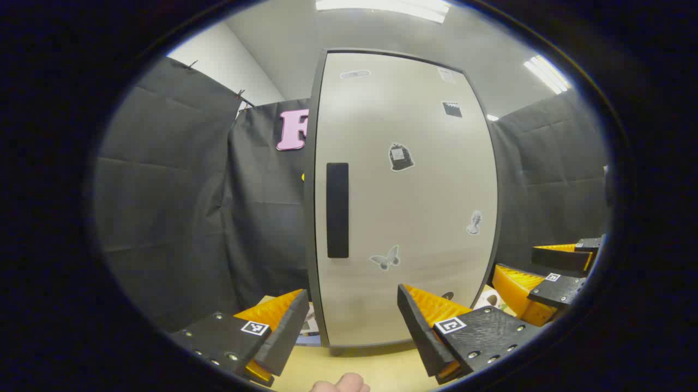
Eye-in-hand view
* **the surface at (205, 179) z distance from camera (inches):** 30.9
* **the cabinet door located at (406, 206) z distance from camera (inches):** 10.6
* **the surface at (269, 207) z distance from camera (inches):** 36.1
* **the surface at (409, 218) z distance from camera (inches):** 10.6
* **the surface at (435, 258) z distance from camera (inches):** 10.8
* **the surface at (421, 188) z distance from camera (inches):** 10.6
